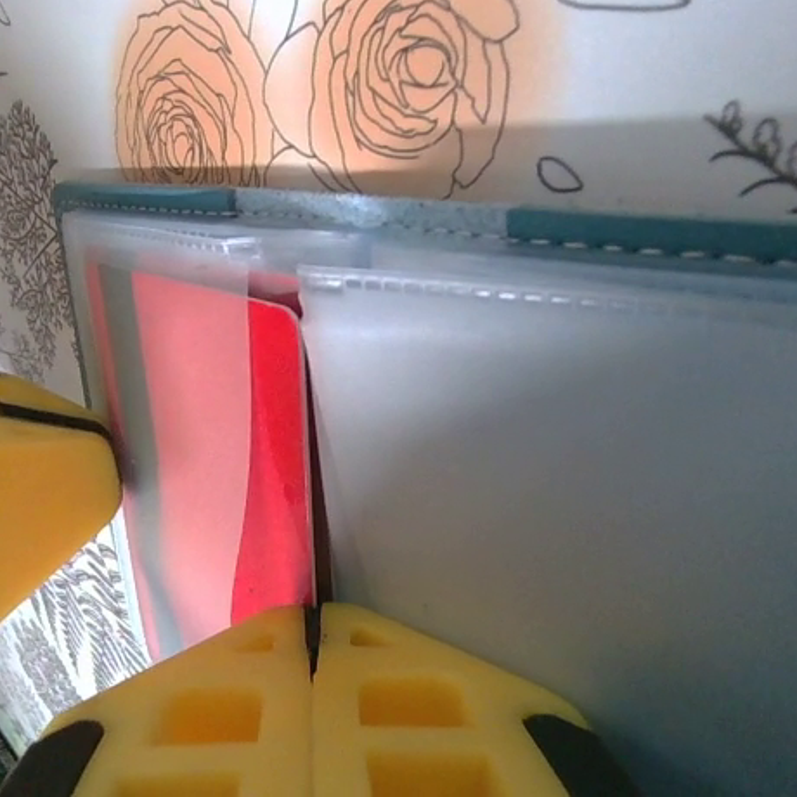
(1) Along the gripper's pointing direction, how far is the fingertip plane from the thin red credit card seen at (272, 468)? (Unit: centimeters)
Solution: 0.6 cm
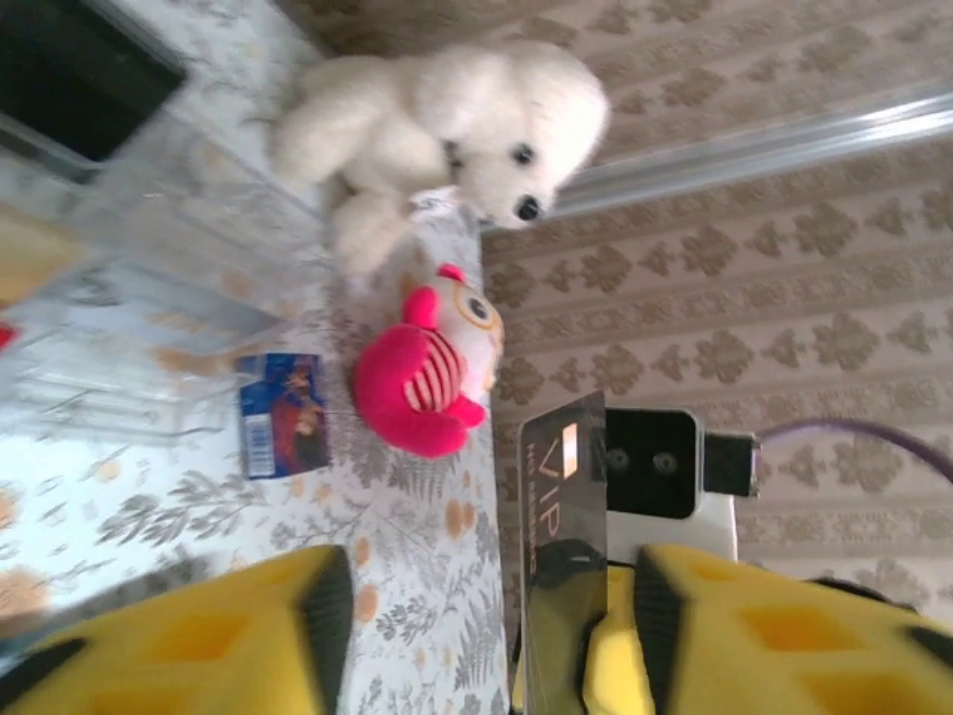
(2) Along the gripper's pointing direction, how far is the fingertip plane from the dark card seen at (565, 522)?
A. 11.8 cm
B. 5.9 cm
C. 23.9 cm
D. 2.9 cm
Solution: D. 2.9 cm
